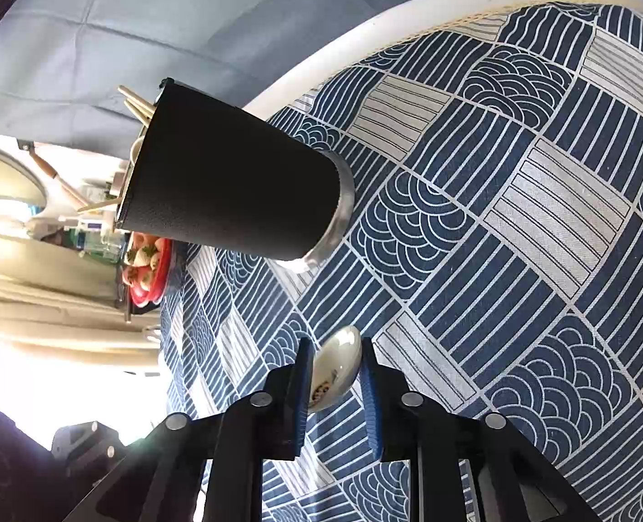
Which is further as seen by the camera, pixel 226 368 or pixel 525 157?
pixel 226 368

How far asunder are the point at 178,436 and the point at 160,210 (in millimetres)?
123

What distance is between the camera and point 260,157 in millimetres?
166

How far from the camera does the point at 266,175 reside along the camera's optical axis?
0.561ft

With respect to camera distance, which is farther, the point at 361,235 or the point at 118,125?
the point at 118,125

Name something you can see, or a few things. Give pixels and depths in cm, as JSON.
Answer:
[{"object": "blue-and-white patterned cloth", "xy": [536, 230], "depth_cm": 12.4}]

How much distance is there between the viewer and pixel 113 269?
3.147ft

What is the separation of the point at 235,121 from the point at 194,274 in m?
0.329

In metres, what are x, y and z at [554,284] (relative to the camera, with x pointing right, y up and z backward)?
(0.127, -0.011, -0.113)

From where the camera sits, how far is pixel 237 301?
1.042 feet

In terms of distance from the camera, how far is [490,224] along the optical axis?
146 millimetres

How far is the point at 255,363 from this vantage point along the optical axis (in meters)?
0.280

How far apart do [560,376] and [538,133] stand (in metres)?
0.147

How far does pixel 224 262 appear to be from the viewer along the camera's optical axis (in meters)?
0.354

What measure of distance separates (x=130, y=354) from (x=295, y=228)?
1.196 meters

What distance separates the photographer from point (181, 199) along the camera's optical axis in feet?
0.466

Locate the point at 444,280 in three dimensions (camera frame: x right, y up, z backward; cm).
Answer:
(7.6, -1.2, -16.1)

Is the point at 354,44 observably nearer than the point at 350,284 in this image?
No
